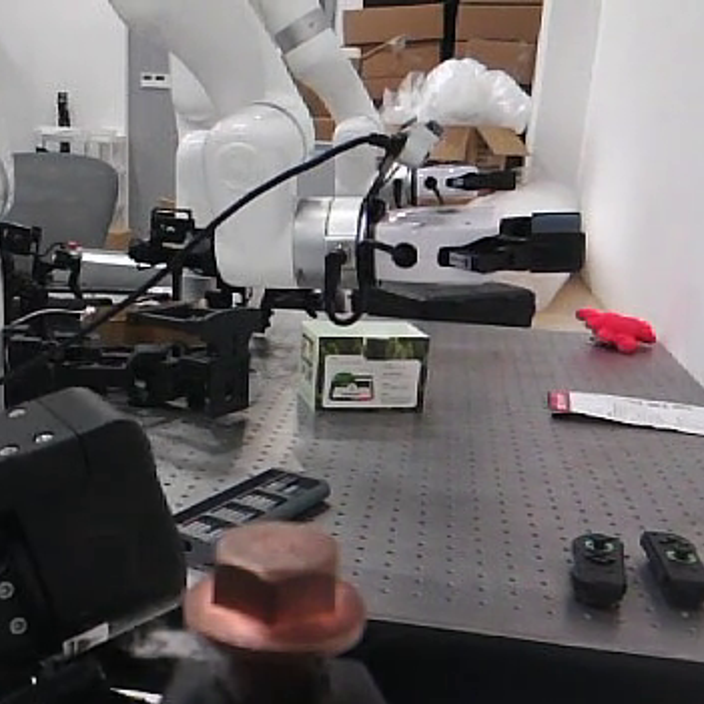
[INFO] distance camera to the box @ 368,366 (m): 1.20
[INFO] length (the box @ 368,366) (m): 0.16
[INFO] the box @ 368,366 grasp width (m): 0.11
